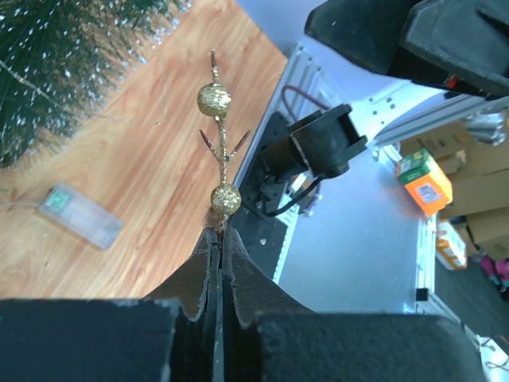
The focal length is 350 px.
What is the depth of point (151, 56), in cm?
46.5
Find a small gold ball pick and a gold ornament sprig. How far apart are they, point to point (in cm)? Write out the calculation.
Small gold ball pick: pixel (225, 196), depth ≈ 13.1 cm
Gold ornament sprig: pixel (213, 101), depth ≈ 12.9 cm
Gap across the image ≈ 3.6 cm
Depth gap = 13.1 - 12.9 = 0.2 cm
Distance = √(gap across the image² + depth gap²) = √(3.6² + 0.2²) = 3.6 cm
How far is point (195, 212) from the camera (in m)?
0.44
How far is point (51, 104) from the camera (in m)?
0.19
